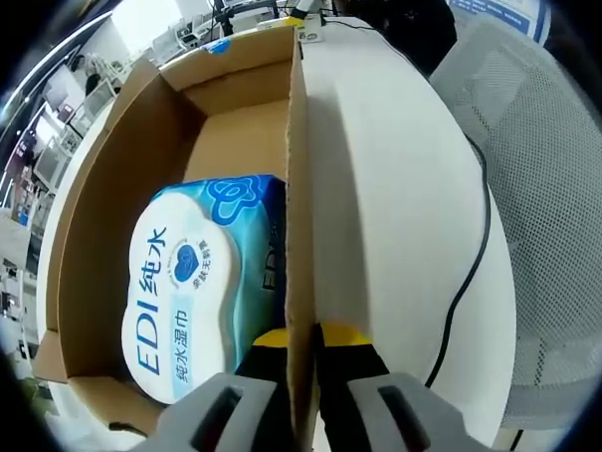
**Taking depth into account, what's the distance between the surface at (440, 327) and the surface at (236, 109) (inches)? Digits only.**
11

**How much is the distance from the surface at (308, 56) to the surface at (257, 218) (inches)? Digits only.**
12

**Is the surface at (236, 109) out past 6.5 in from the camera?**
Yes.

